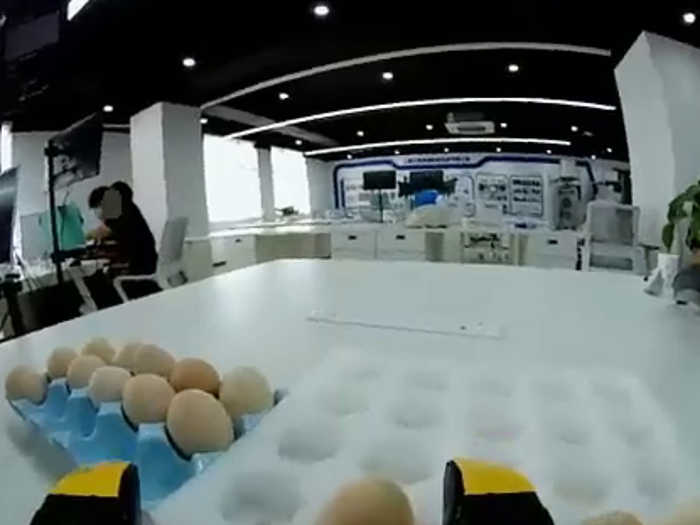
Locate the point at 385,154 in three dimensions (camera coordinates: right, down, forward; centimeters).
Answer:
(73.8, -212.2, 679.6)

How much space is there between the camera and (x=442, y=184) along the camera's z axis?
5.76 m

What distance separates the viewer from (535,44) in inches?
116.47

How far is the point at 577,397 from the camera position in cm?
21.9

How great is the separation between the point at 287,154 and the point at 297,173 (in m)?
0.40

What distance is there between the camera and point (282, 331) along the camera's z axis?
49.4 centimetres

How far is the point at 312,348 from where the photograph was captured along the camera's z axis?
16.89 inches

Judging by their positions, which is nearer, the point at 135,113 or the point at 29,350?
the point at 29,350

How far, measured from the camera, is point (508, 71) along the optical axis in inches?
156.36

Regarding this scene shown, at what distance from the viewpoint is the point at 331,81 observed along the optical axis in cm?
465.7

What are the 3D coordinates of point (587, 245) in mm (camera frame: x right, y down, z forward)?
(1793, -176, 2240)

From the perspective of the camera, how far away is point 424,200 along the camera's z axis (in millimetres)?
3837

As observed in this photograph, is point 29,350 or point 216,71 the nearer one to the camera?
point 29,350

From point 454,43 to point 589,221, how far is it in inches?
96.62

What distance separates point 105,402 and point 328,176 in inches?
263.21

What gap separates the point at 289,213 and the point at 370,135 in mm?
2236

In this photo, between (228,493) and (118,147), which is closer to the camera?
(228,493)

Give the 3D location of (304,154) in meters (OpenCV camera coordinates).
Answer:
(-0.808, -2.058, 6.517)

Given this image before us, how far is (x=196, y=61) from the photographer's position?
306.8 cm

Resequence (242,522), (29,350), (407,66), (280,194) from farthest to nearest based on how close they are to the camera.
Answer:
(280,194) > (407,66) > (29,350) > (242,522)

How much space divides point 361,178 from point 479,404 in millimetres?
6469

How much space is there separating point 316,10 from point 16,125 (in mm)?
4165

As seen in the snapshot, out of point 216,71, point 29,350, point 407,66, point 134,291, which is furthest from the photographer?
point 407,66
